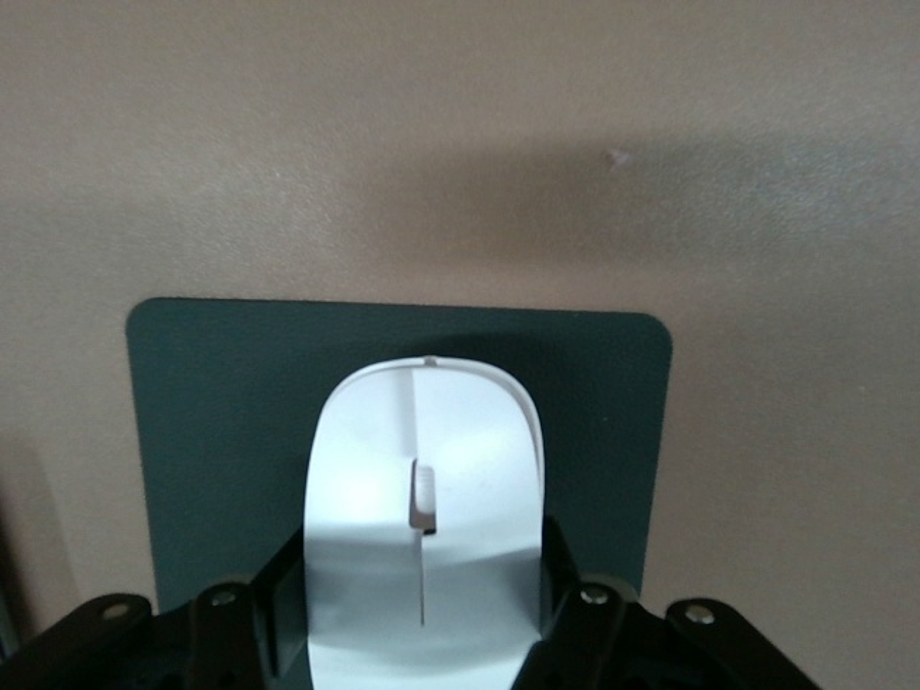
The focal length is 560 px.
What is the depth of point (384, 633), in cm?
13.8
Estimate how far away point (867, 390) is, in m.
0.17
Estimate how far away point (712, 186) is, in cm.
15.6
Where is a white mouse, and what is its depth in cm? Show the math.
Location: (423, 509)
Edges: (305, 523), (541, 523)
Apparent span = 541 − 305 = 236 px
Actual span ≈ 5.9 cm
Distance = focal length × actual span / apparent span = 560 × 5.9 / 236 = 14.0 cm
